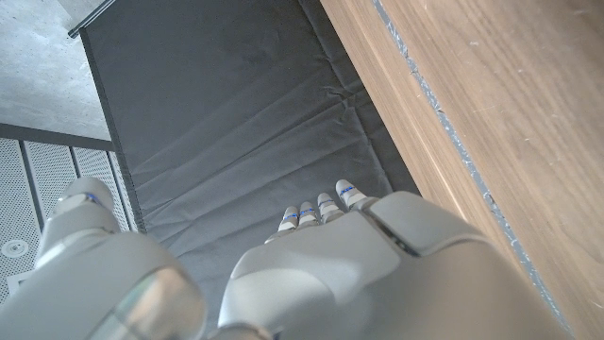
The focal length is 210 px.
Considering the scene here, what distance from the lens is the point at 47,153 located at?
119.1 cm

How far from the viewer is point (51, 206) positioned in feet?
3.69

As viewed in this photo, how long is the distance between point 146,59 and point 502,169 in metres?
0.98

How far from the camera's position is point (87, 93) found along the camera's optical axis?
1.13m

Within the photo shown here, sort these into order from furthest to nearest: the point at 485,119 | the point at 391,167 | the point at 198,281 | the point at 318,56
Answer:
the point at 198,281, the point at 318,56, the point at 391,167, the point at 485,119

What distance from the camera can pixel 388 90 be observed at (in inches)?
15.89

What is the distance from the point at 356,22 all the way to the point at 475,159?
1.027 feet

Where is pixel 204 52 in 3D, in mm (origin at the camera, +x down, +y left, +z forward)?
(-366, 303, 688)

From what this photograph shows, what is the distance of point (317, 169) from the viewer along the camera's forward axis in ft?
1.90

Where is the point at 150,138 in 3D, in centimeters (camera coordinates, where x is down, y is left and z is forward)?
(-11.6, 50.6, 72.8)

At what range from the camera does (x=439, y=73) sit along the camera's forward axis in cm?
23.6

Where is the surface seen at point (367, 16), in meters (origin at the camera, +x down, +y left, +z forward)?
(-0.237, -0.114, 0.344)

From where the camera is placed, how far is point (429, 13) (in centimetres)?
20.7

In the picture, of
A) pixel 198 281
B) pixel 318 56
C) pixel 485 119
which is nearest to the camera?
pixel 485 119

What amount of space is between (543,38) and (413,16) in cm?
13.8

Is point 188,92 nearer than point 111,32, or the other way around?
point 188,92

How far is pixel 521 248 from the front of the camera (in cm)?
23.8

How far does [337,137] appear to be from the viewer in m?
0.57

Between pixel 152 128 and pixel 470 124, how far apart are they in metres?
0.85

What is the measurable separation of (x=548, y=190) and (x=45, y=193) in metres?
1.80

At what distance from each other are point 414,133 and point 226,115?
20.52 inches

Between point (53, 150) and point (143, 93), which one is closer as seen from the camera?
point (143, 93)

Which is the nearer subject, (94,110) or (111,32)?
(111,32)
